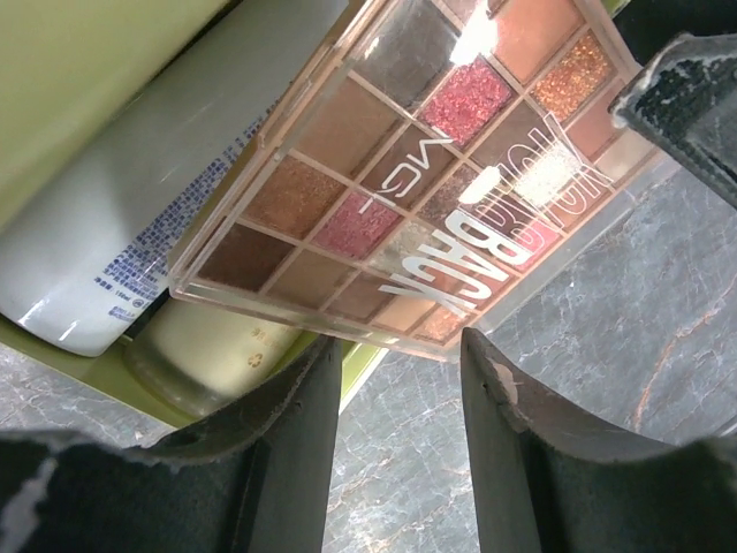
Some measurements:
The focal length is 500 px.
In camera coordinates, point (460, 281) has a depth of 14.1 cm.
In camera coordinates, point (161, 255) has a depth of 14.5 cm.
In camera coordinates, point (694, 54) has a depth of 7.1 cm.
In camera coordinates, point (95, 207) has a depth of 13.3 cm.
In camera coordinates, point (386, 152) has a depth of 10.2 cm.
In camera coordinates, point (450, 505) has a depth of 28.9 cm.
